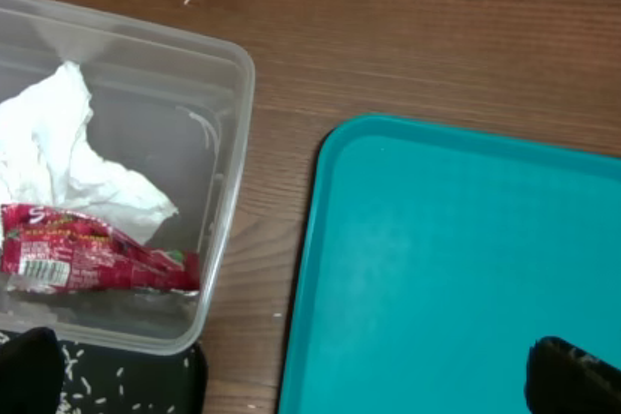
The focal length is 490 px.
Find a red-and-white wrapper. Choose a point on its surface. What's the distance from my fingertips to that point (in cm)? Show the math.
Where the fingertips would meet: at (291, 355), depth ~ 9.5 cm
Red-and-white wrapper: at (66, 254), depth ~ 32.7 cm
Ahead = object depth - fingertip depth = 32.7 - 9.5 = 23.2 cm
Right of the fingertips ~ -15.4 cm
Down from the fingertips ~ 1.4 cm
Total distance = sqrt(ahead**2 + right**2 + down**2) = sqrt(23.2**2 + (-15.4)**2 + 1.4**2) = 27.9 cm
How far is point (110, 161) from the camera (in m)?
0.343
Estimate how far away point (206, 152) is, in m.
0.379
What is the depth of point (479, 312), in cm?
38.3
